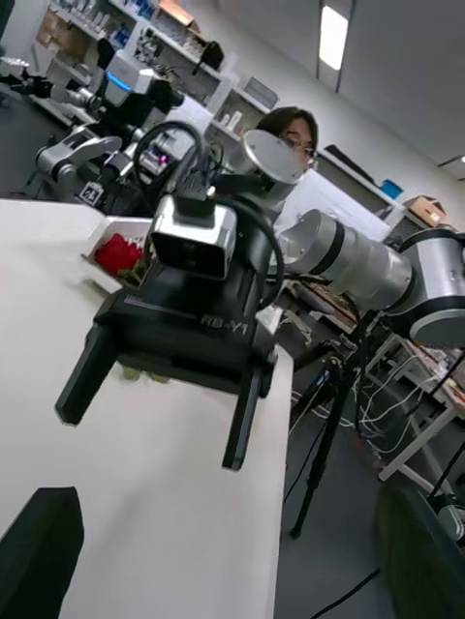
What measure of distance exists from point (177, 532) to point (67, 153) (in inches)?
81.35

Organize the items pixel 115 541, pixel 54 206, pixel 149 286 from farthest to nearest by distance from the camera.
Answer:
pixel 54 206, pixel 115 541, pixel 149 286

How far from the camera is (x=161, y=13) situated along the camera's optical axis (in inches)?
216.54

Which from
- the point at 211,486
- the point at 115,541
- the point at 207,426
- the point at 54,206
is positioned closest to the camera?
the point at 115,541

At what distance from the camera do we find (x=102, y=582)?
0.979 feet

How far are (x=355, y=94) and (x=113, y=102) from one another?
476.9 cm

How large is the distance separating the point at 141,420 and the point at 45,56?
742.1cm

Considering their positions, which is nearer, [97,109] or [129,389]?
[129,389]

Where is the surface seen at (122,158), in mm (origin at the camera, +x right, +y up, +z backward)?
(-578, 816, -2028)

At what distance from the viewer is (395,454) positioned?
296.1 centimetres

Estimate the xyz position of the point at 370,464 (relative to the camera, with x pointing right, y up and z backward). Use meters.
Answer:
(0.983, -1.091, -2.650)

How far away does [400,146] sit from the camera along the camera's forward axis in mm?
5532

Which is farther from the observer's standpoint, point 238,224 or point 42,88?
point 42,88

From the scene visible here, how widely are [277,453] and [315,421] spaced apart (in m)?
2.194

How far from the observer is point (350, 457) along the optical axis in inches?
100.62

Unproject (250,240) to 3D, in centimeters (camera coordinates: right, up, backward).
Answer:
(1.5, 5.2, -28.2)

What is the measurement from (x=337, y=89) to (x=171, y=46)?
2.524 m

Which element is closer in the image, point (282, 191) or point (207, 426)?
point (282, 191)

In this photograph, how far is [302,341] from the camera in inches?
162.47

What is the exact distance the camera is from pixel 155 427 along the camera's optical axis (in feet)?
1.600

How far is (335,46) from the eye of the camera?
14.735 ft

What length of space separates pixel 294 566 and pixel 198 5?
697.5 cm

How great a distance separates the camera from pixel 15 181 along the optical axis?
120.75 inches
